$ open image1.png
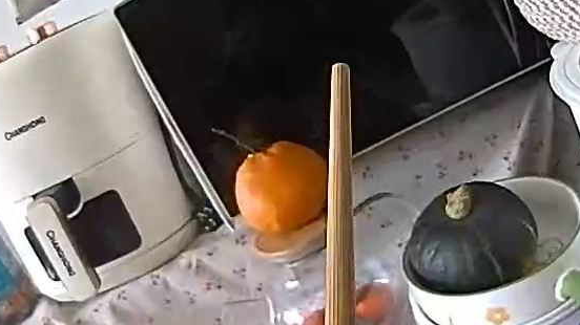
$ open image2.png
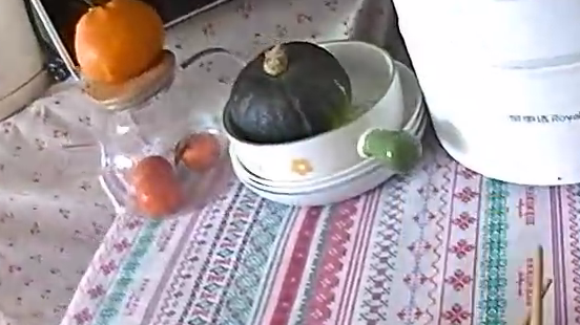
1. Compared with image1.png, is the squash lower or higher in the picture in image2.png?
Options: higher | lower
higher
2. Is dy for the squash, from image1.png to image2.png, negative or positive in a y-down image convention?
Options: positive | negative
negative
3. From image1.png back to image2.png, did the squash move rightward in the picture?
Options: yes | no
no
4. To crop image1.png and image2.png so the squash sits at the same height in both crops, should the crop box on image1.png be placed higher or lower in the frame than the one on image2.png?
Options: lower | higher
lower
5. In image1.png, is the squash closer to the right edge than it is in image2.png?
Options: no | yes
yes
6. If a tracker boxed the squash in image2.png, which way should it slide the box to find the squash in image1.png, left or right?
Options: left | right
right
